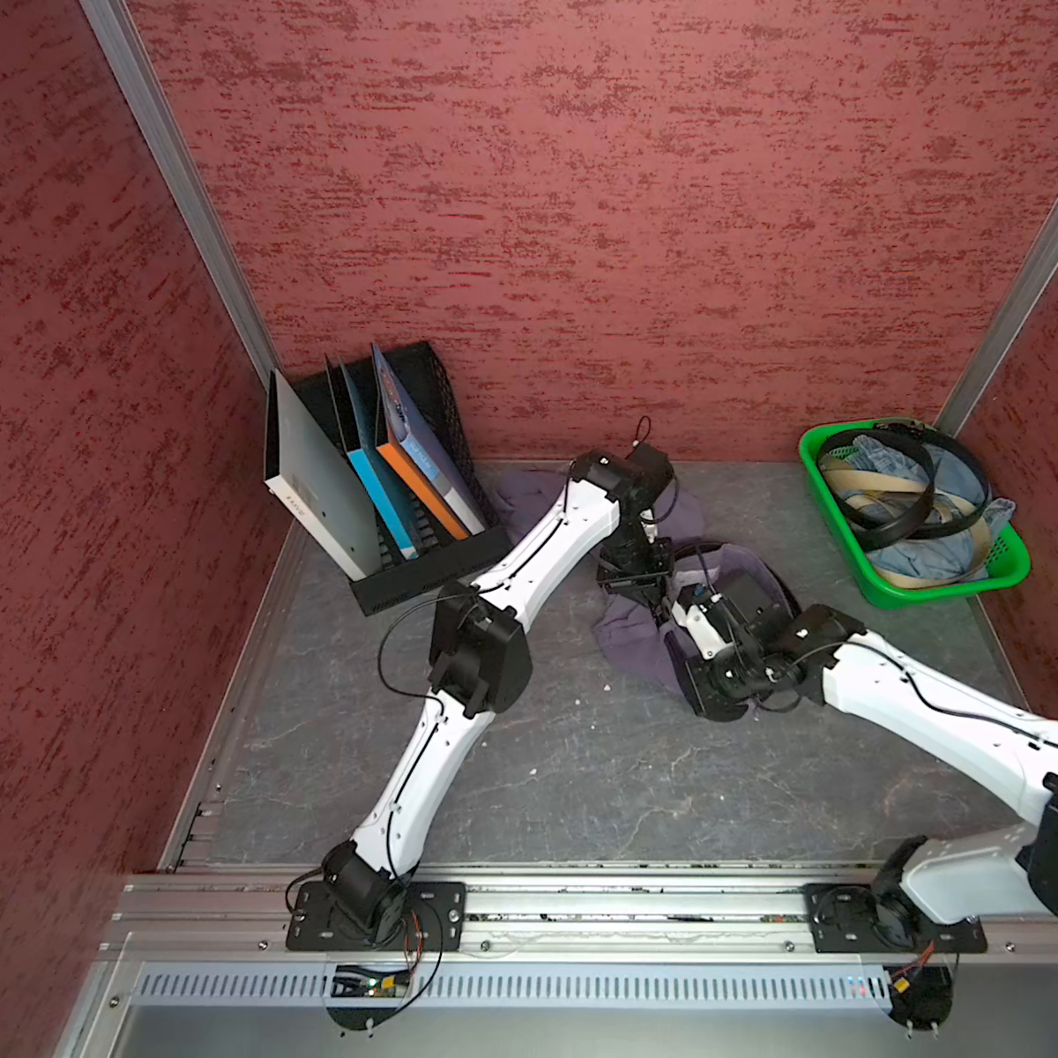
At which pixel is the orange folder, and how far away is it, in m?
(410, 480), 0.894 m
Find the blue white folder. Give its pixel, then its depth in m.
(428, 440), 1.100 m
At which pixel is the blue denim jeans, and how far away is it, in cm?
(941, 491), 103.3 cm
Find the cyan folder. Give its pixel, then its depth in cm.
(360, 442), 82.2 cm
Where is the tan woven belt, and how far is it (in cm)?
(840, 471), 114.3 cm
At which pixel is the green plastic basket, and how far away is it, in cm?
(912, 517), 97.7 cm
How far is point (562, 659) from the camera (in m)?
0.971
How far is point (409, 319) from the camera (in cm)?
102.3
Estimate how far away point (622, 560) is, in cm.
81.3
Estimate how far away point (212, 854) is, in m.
0.800
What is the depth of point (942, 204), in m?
0.883
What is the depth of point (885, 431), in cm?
112.9
